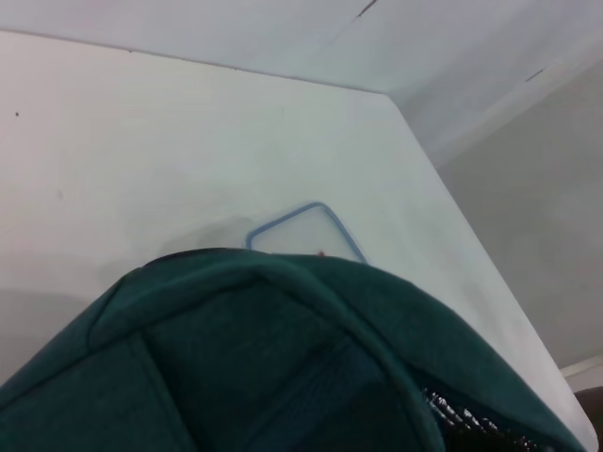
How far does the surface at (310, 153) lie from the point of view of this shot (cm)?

From the viewpoint of this photo, the surface at (310, 153) is 61.4 cm away.

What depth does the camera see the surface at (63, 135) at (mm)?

Looking through the camera, the surface at (63, 135) is about 382 mm away.

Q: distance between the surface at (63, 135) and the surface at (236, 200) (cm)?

The segment joining the surface at (63, 135) and the surface at (236, 200) has a length of 14.8 cm.

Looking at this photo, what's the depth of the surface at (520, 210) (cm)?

In camera coordinates, the surface at (520, 210) has a depth of 150.0 cm.

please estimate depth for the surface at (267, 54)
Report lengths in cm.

The surface at (267, 54) sits 57.9 cm from the camera.

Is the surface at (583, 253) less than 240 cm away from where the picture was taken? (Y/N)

Y.

